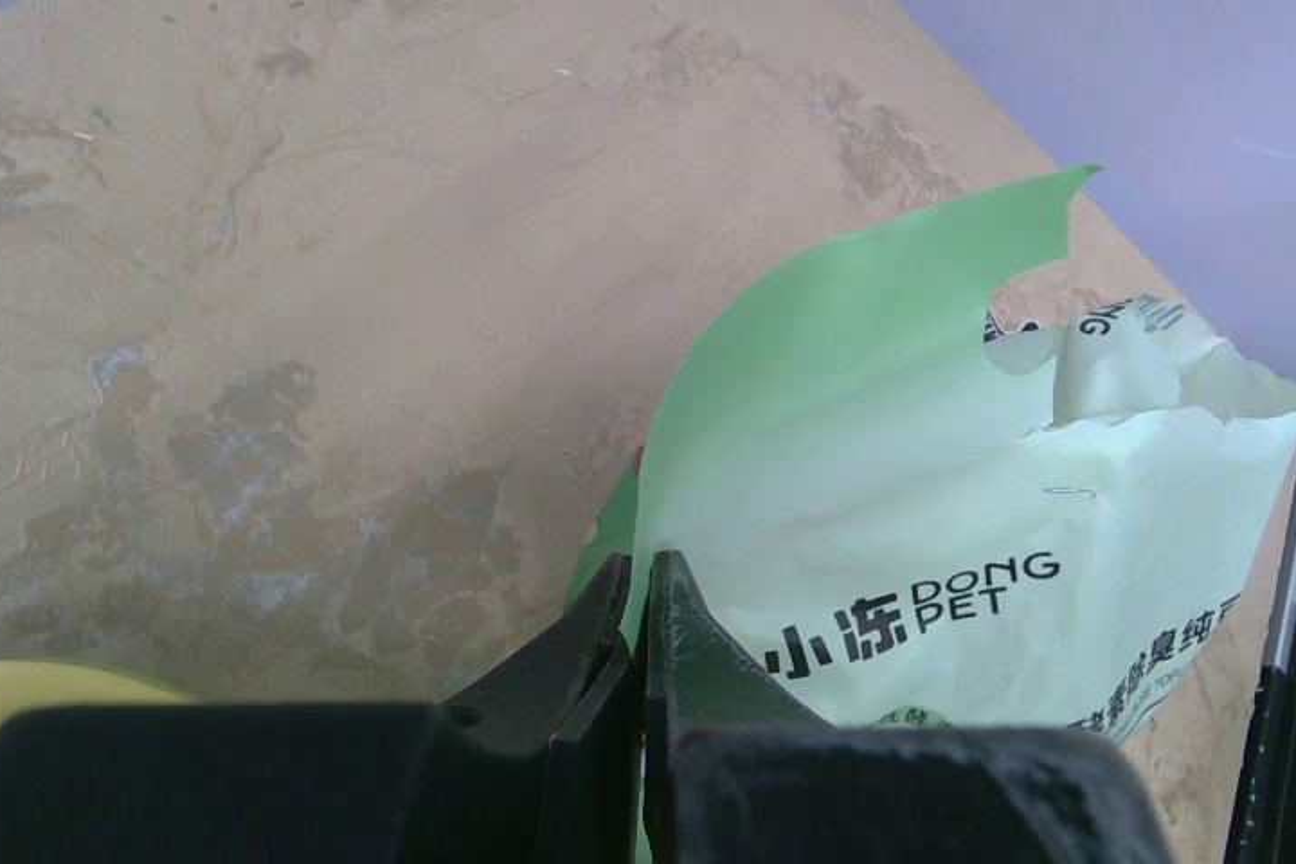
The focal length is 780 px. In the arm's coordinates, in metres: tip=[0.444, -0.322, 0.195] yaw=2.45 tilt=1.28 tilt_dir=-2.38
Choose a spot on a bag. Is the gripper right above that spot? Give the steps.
Bag: at (962, 517)
Where the gripper would land: (490, 679)
Error right in the image ≈ 0.065 m
Error up in the image ≈ 0.015 m
Image right, in the arm's axes = (cos(yaw), sin(yaw)) = (cos(2.45), sin(2.45)) = (-0.770, 0.638)
Image up, in the arm's axes = (-sin(yaw), cos(yaw)) = (-0.638, -0.770)
Move = error right × image right + error up × image up = 0.065 × (-0.770, 0.638) + 0.015 × (-0.638, -0.770) = (-0.060, 0.030) m
New position = tip + move = (0.444, -0.322) + (-0.060, 0.030) = (0.384, -0.292) m
Distance to move = √((-0.060)² + 0.030²) = 0.067 m
Lined up (within 0.02 m)? 0.067 ≥ 0.02, so no
